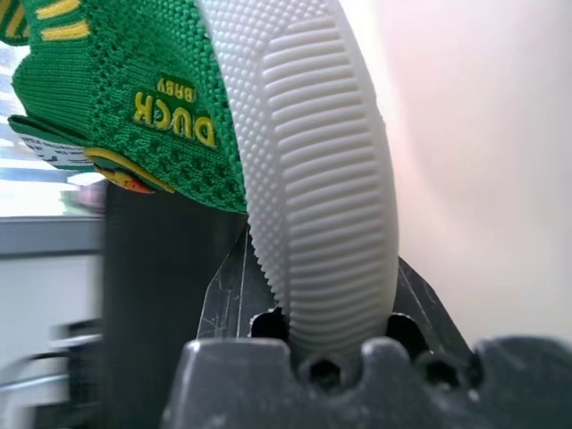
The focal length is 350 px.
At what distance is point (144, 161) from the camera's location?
0.310ft

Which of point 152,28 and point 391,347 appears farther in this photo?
point 152,28

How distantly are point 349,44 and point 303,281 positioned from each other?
4.1 cm

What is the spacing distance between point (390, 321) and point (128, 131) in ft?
0.262

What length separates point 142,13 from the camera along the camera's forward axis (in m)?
0.082

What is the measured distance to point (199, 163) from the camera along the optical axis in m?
0.090

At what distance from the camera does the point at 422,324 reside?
0.063 meters

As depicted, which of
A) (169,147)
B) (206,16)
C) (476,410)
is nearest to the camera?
(476,410)

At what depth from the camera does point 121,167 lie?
0.101m

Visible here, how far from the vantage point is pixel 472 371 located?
49 mm

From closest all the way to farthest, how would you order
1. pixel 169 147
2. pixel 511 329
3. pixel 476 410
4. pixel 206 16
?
pixel 476 410, pixel 206 16, pixel 169 147, pixel 511 329

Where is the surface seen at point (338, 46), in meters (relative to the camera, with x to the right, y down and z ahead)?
(0.009, -0.028, 0.058)

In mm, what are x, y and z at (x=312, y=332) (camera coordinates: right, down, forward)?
(6, 22, 65)

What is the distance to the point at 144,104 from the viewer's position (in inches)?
3.55

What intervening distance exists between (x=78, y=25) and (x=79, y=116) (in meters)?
0.024

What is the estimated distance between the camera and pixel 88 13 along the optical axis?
3.60 inches

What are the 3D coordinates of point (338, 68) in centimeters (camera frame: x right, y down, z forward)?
(0.9, -2.4, 5.8)

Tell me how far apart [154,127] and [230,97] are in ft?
0.121

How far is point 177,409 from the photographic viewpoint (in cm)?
4.5

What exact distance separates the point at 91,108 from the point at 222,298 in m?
0.068

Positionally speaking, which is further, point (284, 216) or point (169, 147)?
point (169, 147)

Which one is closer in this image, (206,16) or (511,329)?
(206,16)

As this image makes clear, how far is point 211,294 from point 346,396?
0.034 metres
